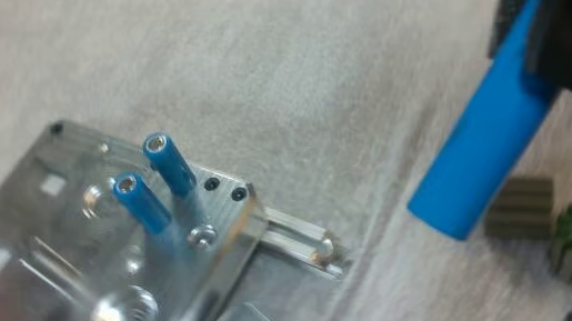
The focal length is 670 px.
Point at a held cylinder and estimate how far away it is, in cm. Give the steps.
Position in the image: (485, 138)
Edge pixels: (473, 95), (536, 132)
Apparent size = √((536 - 473)² + (132 - 95)²) = 73 px
Real size ≈ 1.8 cm
Depth = focal length · real size / apparent size = 670 · 1.8 / 73 = 16.5 cm
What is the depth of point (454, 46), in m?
0.535
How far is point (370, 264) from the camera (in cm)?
45.6
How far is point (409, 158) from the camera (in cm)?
49.3
